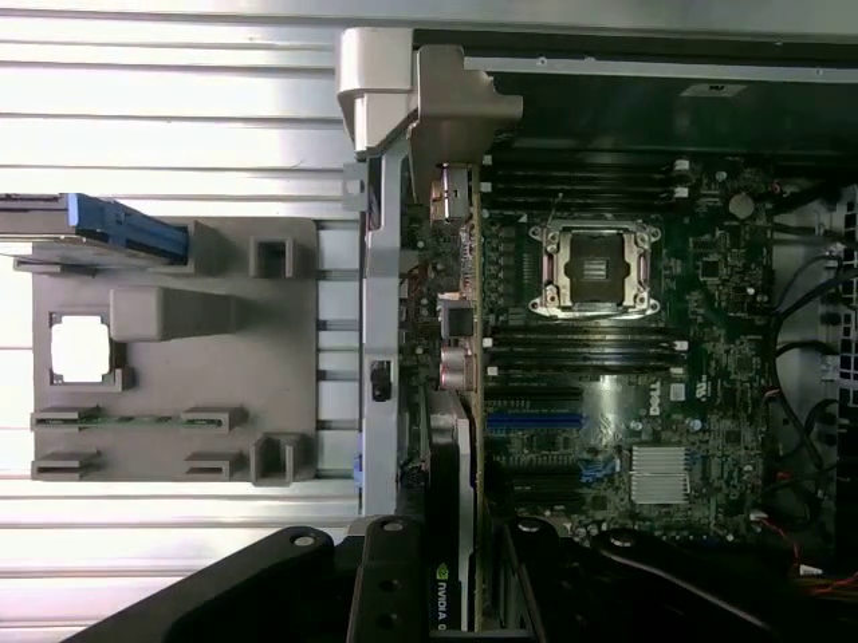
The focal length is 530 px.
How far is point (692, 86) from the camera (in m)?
0.28
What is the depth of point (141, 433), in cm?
40.9
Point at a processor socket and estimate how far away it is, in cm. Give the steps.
Location: (594, 260)
Opposite edges: (542, 269), (649, 269)
Apparent size = 649 − 542 = 107 px
Actual size ≈ 8.3 cm
Distance = focal length × actual size / apparent size = 530 × 8.3 / 107 = 41.1 cm
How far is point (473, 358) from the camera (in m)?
0.15
